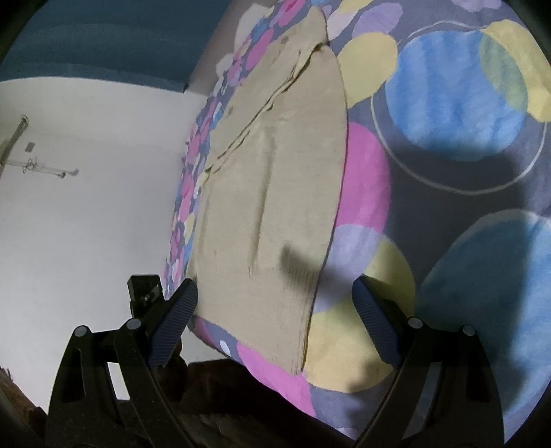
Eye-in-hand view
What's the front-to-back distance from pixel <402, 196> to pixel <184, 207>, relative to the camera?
76.0 centimetres.

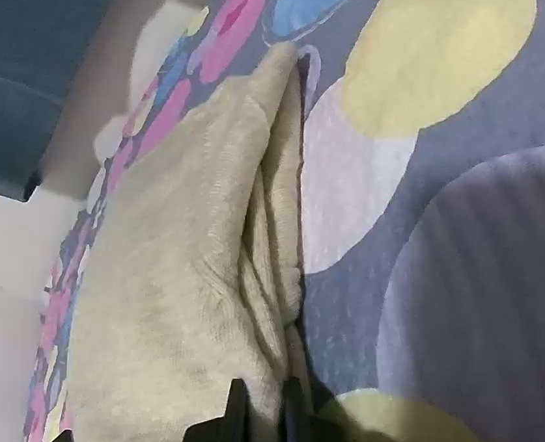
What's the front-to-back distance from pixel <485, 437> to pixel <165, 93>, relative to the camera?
43.3 centimetres.

